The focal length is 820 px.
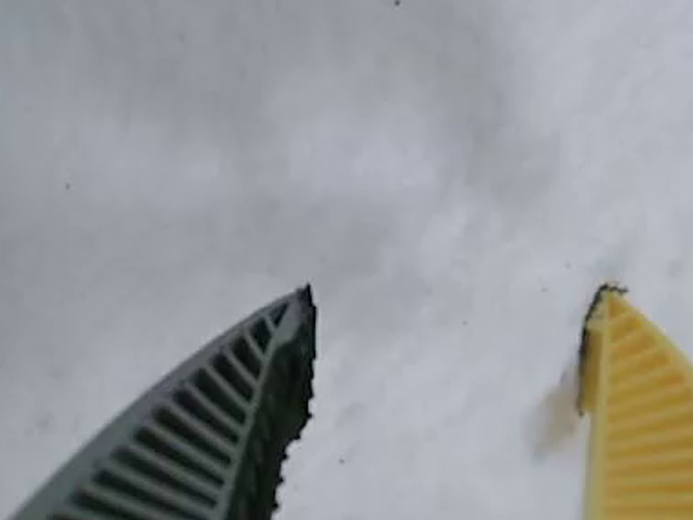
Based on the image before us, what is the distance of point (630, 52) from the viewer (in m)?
0.145

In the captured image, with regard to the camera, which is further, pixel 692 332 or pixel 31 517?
pixel 692 332

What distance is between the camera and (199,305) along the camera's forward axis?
15.3 centimetres

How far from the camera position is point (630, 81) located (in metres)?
0.146

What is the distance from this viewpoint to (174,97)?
14.3 cm

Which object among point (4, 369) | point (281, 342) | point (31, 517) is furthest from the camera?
point (4, 369)

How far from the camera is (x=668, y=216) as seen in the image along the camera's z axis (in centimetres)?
15.3

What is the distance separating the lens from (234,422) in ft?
0.332

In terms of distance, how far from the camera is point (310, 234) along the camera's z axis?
0.493 ft

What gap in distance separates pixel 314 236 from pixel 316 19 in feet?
0.127

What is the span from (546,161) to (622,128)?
0.050 feet

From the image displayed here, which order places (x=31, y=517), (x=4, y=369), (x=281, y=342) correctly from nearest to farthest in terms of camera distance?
(x=31, y=517) → (x=281, y=342) → (x=4, y=369)

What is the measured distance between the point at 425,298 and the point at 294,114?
0.042 meters

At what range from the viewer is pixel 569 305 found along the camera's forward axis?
15.7cm

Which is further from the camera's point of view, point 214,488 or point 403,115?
point 403,115

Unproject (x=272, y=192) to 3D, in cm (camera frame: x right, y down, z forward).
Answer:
(-1.3, -1.2, 14.8)

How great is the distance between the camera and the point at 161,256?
0.492 ft

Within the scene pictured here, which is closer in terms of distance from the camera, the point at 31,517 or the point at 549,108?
the point at 31,517

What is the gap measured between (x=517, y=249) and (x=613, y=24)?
4.4 cm

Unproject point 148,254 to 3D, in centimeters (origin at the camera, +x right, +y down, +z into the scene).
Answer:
(-3.6, -0.1, 15.0)

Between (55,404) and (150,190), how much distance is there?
44 mm

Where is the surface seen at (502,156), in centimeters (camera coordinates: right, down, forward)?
(2.9, -1.9, 14.8)

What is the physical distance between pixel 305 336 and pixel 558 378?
2.40 inches
